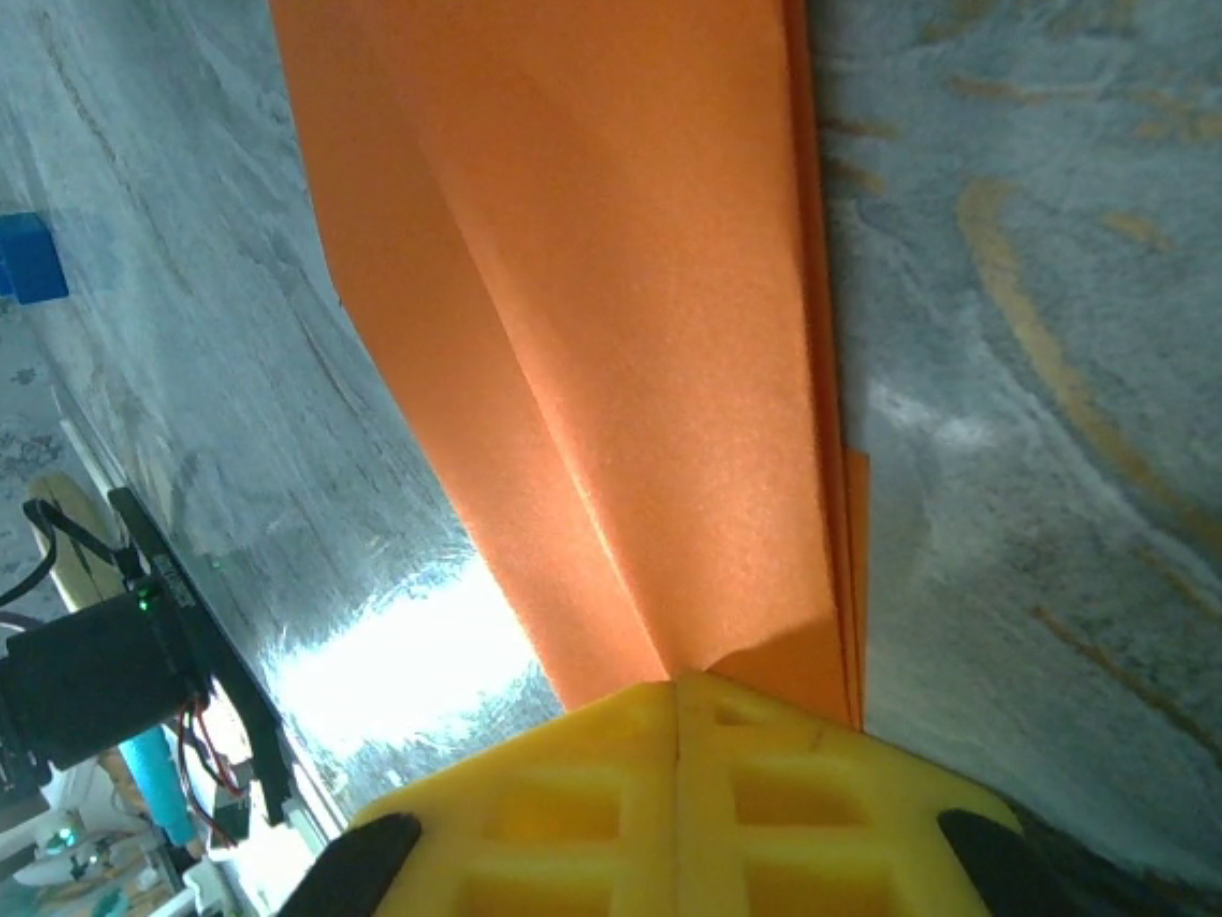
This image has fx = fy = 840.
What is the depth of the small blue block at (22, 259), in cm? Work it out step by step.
Real span ≈ 4.0 cm
Endpoints: (12, 216), (33, 301)
Apparent span = sqrt((33 - 12)^2 + (301 - 216)^2) = 88 px
Distance = focal length * real span / apparent span = 840 * 4.0 / 88 = 38.2 cm
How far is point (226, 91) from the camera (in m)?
0.148
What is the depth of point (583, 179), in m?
0.078
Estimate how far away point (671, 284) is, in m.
0.073
